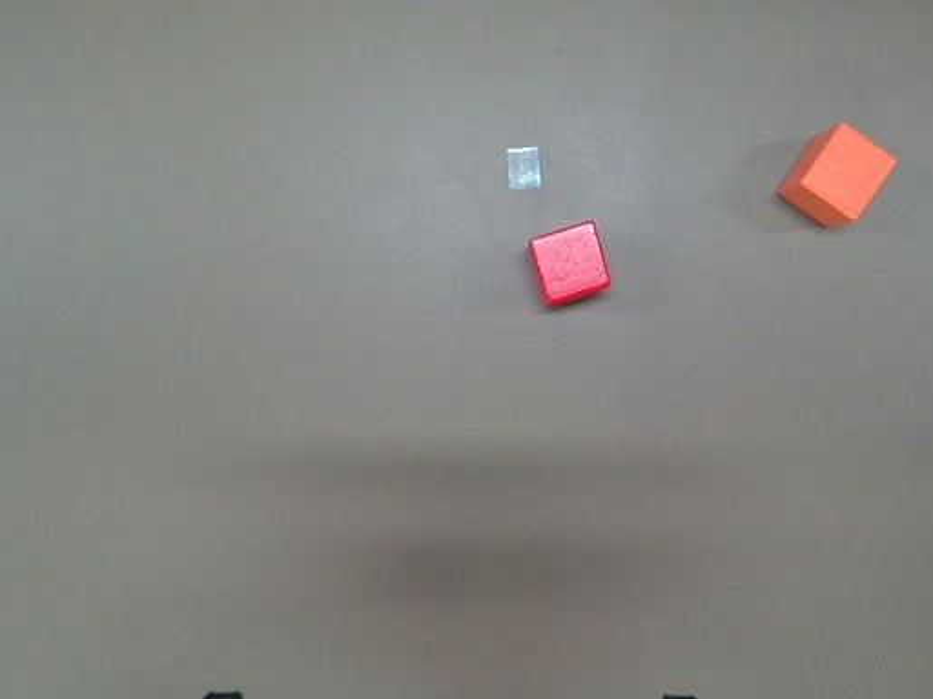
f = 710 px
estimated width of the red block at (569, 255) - 5.0 centimetres.
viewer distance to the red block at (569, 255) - 51.1 centimetres.
